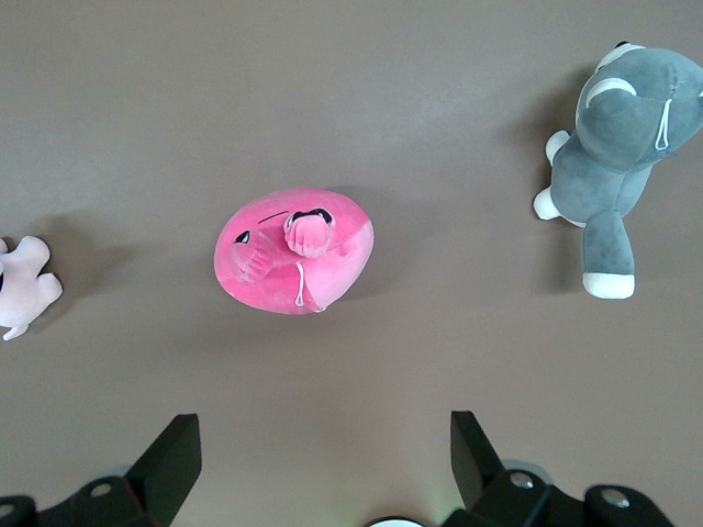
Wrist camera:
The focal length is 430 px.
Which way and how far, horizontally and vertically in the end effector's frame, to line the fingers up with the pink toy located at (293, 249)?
4.4 centimetres to the left and 4.6 centimetres up.
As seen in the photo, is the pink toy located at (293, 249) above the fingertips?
Yes.
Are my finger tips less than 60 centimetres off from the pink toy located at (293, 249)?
Yes.
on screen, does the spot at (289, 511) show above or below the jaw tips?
Below.
